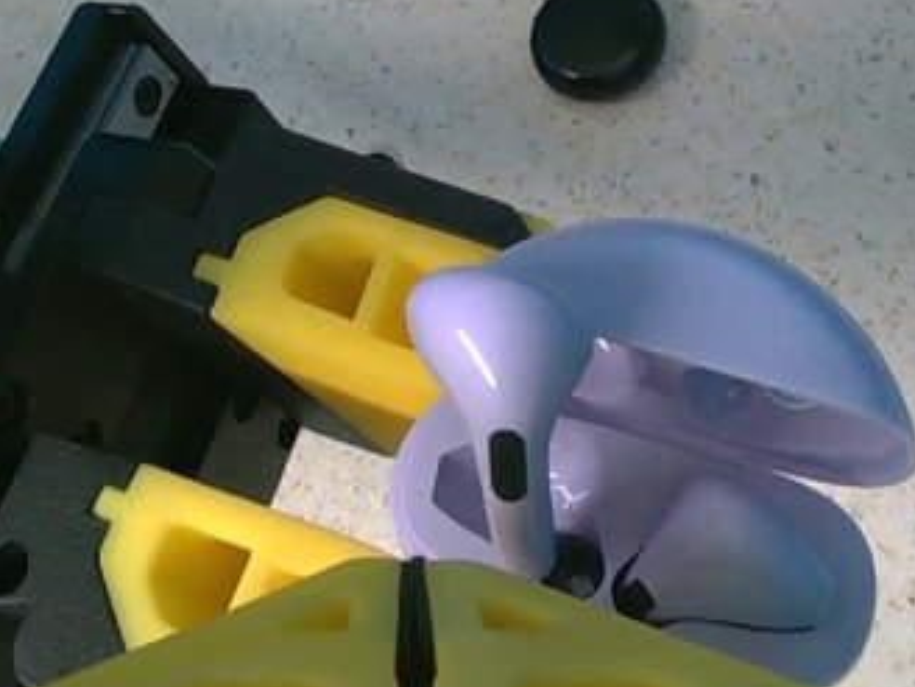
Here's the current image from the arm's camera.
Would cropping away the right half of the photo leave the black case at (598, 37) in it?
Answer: no
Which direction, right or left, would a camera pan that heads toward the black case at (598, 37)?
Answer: right
